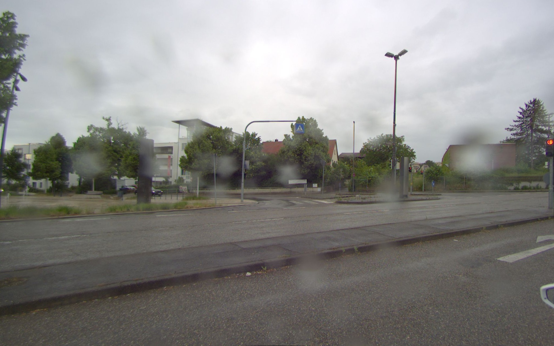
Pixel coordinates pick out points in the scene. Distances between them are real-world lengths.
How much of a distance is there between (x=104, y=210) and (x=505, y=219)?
14480 mm

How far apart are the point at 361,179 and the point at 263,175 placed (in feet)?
52.5

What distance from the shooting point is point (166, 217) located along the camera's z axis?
10044 mm

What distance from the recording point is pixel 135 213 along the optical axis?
10.9 meters

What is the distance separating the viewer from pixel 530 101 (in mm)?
64088

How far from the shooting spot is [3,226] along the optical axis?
7.97 metres

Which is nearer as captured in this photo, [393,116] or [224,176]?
[393,116]

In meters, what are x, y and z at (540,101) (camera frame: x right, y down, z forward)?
(57.77, -15.70, 62.92)

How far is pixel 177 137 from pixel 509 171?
6492cm

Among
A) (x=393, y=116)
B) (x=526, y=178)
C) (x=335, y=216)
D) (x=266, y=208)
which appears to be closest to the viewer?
(x=335, y=216)

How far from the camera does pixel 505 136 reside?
77453mm

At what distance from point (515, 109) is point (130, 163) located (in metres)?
81.6

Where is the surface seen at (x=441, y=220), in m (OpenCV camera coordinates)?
(4.91, 1.31, 8.58)

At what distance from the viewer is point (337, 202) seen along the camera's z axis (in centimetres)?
1616

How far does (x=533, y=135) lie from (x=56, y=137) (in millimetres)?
110606

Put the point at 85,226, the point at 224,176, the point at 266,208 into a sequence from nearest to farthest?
1. the point at 85,226
2. the point at 266,208
3. the point at 224,176

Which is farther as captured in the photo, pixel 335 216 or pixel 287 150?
pixel 287 150

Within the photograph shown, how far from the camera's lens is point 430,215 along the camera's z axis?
35.0 ft

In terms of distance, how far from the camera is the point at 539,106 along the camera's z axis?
64819mm

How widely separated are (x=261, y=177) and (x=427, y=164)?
25213 millimetres

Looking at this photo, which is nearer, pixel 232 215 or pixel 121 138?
pixel 232 215

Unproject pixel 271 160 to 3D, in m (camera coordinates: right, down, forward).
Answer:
(-1.32, -2.28, 47.17)

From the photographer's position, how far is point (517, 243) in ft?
21.3
